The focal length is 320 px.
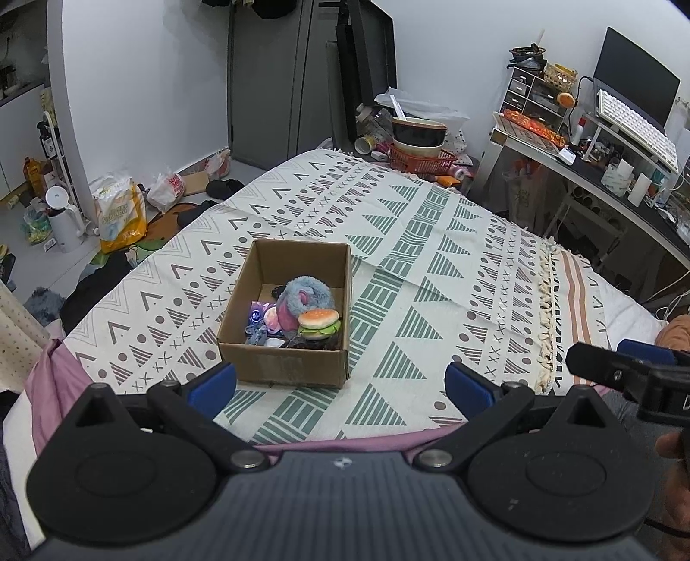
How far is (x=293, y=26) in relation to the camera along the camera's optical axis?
3.568 feet

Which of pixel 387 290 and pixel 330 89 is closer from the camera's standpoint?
pixel 387 290

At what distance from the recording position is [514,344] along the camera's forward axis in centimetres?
49.3

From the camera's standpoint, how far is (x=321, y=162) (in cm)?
83.9

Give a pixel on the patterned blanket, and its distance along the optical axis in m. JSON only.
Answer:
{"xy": [431, 258], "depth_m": 0.611}

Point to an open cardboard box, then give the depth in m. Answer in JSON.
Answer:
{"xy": [283, 365], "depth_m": 0.367}

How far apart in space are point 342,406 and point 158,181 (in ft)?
4.600

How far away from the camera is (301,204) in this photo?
2.317 feet

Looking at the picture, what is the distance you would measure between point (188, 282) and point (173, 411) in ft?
1.642

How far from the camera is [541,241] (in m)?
0.733

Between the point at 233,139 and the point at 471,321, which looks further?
the point at 233,139

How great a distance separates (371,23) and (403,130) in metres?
0.444

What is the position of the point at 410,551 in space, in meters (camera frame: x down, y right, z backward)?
(0.041, 0.011, -0.037)

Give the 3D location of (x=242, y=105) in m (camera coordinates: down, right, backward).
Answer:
(-1.007, -0.550, -1.508)

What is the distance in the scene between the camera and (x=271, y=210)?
0.682 m

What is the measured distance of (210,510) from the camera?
0.141 feet

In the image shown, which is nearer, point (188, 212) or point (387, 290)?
point (387, 290)

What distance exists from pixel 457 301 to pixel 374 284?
0.502ft

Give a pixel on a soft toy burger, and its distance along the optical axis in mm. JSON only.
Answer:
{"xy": [318, 323], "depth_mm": 362}

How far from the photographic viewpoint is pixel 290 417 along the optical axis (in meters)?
0.377
